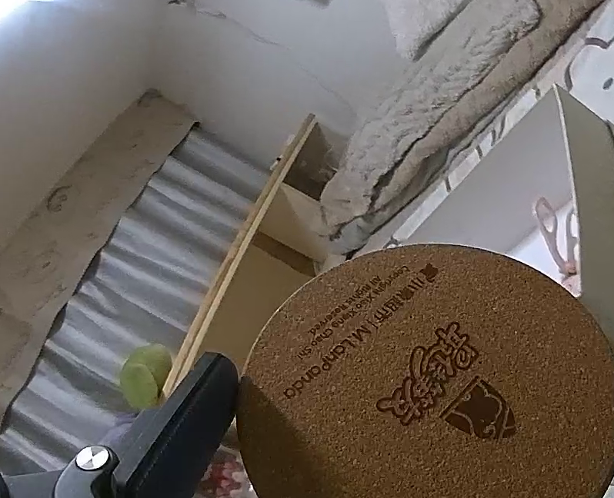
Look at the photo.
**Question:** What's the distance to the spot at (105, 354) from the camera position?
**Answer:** 1239 millimeters.

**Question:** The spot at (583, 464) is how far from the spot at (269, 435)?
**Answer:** 68 millimeters.

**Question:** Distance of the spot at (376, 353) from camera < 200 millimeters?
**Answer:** Yes.

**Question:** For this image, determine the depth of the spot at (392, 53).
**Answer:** 1319 millimeters.

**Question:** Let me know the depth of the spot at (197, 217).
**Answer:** 1578 millimeters.

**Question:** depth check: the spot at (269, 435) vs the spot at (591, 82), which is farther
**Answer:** The spot at (591, 82).

